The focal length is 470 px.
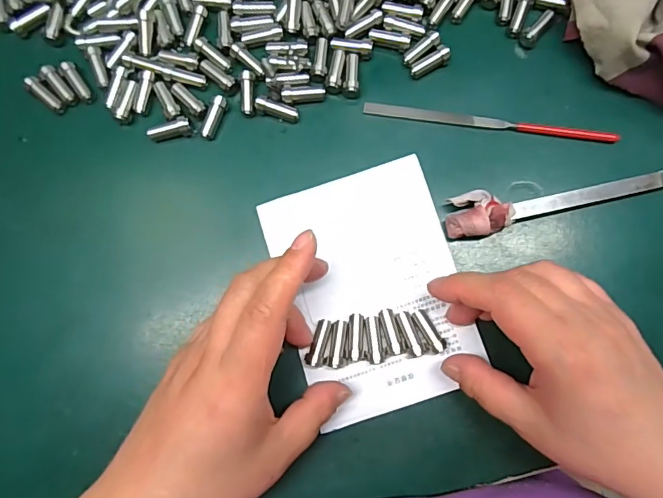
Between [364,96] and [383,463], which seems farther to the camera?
[364,96]

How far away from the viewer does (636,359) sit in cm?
20.3

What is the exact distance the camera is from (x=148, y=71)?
0.306 metres

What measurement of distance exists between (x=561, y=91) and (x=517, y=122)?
3.5 centimetres

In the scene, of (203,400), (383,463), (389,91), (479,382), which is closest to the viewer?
(203,400)

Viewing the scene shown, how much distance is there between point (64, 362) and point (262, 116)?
19.4 cm

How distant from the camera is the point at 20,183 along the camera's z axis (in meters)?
0.316

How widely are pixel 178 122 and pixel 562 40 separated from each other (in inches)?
9.78

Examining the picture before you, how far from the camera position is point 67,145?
12.41 inches

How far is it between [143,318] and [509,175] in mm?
243

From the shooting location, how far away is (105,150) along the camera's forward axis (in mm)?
312

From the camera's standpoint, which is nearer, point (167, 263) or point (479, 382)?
point (479, 382)

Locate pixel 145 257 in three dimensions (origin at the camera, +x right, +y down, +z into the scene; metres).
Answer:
(-0.117, 0.006, 0.310)

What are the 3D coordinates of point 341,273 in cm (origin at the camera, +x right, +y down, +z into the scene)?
(0.7, 1.5, 28.4)

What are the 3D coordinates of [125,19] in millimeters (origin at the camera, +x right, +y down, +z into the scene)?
(-130, -145, 312)

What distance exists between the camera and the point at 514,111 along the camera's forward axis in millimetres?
290

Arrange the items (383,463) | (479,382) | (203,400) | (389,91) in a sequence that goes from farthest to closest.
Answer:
1. (389,91)
2. (383,463)
3. (479,382)
4. (203,400)

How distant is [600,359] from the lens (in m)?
0.197

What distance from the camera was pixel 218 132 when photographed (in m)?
0.306

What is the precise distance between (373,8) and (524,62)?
10.3 cm

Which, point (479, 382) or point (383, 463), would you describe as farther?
point (383, 463)

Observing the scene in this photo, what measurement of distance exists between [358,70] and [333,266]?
12.6 cm

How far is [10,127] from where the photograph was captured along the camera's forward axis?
1.041 ft
